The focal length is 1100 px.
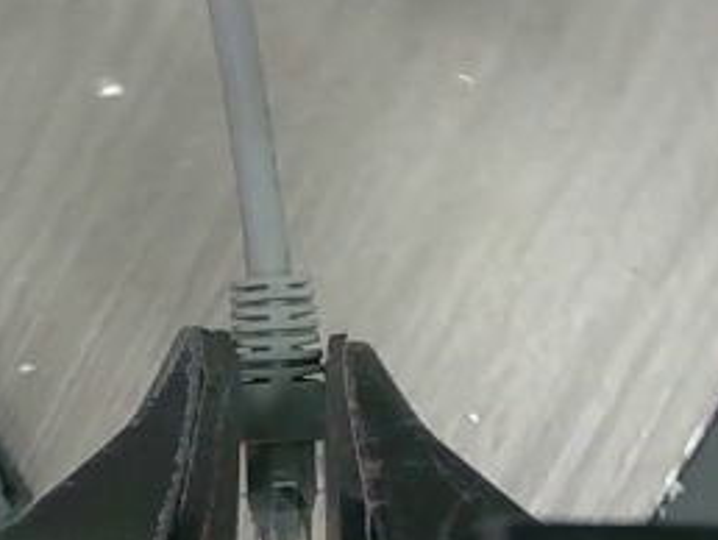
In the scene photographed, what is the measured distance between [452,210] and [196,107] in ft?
0.246

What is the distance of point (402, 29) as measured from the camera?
294mm

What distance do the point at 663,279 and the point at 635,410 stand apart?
37 mm

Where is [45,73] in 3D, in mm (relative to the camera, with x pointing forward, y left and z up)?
(290, 85, 53)

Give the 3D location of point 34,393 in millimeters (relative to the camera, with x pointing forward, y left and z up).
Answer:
(300, 90, -34)

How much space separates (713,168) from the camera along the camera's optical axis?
0.303 metres

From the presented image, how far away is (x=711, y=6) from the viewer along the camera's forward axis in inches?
11.73

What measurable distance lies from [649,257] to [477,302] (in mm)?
49

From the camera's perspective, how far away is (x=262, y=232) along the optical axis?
15.9 centimetres

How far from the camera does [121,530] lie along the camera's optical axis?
0.079 meters

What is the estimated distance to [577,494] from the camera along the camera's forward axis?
12.29 inches

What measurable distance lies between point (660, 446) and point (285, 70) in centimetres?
14.8

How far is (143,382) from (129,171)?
58 mm

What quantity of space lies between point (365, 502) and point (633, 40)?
238 mm

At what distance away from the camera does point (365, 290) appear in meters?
0.302

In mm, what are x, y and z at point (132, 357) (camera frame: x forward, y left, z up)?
(300, 63, -24)

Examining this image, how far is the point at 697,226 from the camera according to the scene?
30.5cm

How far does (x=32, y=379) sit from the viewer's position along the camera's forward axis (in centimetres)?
30.0
